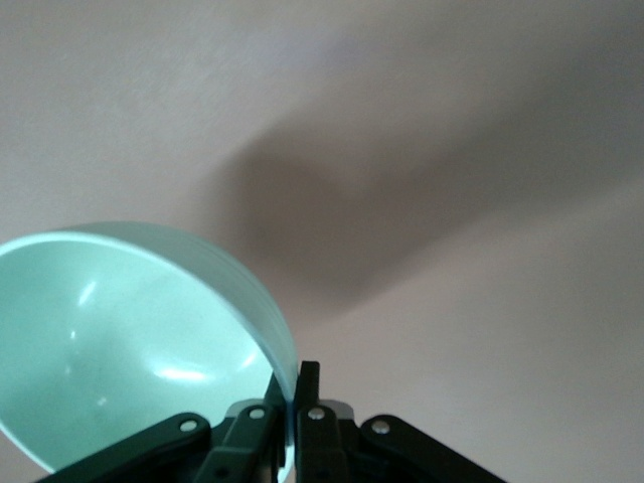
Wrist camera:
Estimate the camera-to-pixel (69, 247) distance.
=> 157 millimeters
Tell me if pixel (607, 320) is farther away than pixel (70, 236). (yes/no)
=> yes
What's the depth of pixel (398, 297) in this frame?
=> 286 millimeters
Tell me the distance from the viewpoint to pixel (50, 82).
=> 230 millimeters
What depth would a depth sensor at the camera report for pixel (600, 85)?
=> 216 millimeters
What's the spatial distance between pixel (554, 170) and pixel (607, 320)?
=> 131 millimeters
